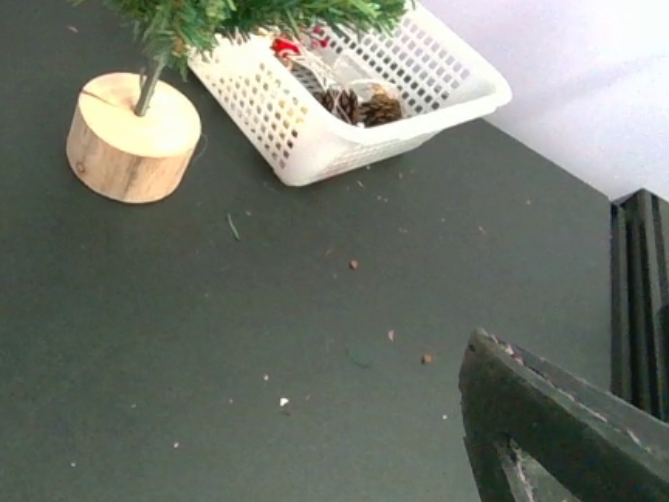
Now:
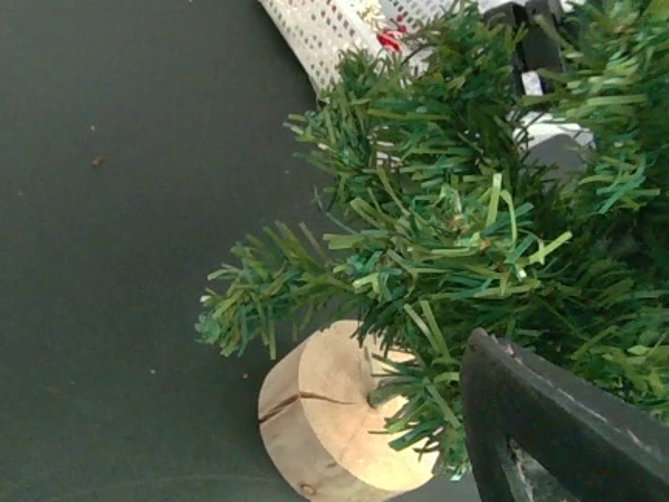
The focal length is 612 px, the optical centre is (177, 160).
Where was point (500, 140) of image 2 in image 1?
moved
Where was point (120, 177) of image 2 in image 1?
[16, 246]
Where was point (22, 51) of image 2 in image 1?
out of view
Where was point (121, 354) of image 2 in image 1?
[37, 452]
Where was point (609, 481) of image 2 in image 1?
on the gripper
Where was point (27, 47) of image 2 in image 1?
out of view
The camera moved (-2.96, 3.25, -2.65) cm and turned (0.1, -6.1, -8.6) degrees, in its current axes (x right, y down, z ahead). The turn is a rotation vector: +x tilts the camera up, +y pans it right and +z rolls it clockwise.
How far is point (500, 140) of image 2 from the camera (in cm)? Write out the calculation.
In image 1: it moved, so can't triangulate
Estimated depth: about 20.5 cm
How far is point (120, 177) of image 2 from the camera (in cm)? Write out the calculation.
In image 1: (16, 246)
Lens distortion: small
Without the rotation = (16, 246) rotated by (-0.1, 6.1, 8.6) degrees = (73, 225)
Shift in y = 225 - 177 = 48 px
Pixels from centre = 225 - 160 = 65 px
Depth = (focal length * move down - pixels from centre * move ahead) / shift = (612 * 3.25 - 65 * (-2.65)) / 48 = (1989 - (-172.25)) / 48 = 2161.25 / 48 = 45.0 cm
